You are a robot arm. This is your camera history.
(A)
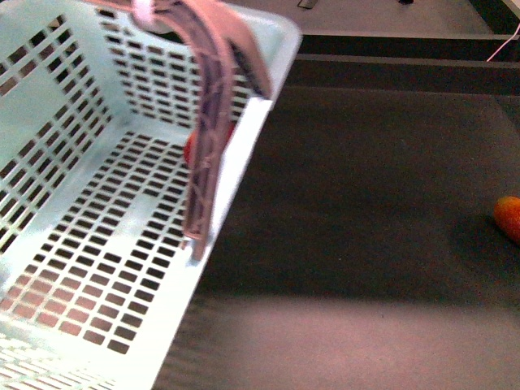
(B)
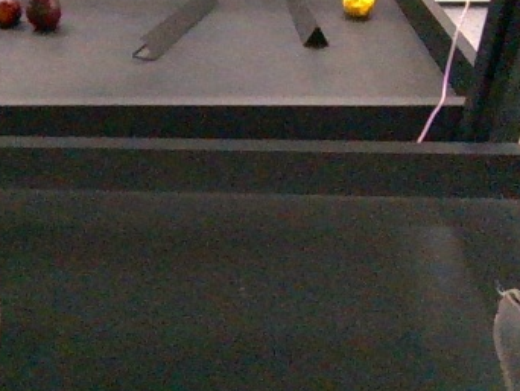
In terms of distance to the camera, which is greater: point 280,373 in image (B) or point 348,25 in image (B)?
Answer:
point 348,25 in image (B)
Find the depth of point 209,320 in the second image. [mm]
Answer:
633 mm
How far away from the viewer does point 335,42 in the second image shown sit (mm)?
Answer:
1232 mm
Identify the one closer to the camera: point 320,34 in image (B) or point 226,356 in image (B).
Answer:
point 226,356 in image (B)
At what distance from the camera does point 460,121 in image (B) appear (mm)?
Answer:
874 mm
